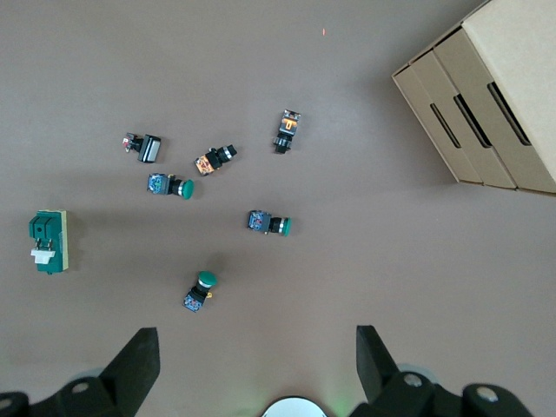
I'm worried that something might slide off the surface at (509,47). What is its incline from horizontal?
approx. 1°

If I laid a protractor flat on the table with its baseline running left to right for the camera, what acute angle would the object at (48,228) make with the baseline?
approx. 87°

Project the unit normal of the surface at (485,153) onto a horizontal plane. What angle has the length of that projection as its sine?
approx. 90°

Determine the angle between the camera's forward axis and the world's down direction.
approx. 9°

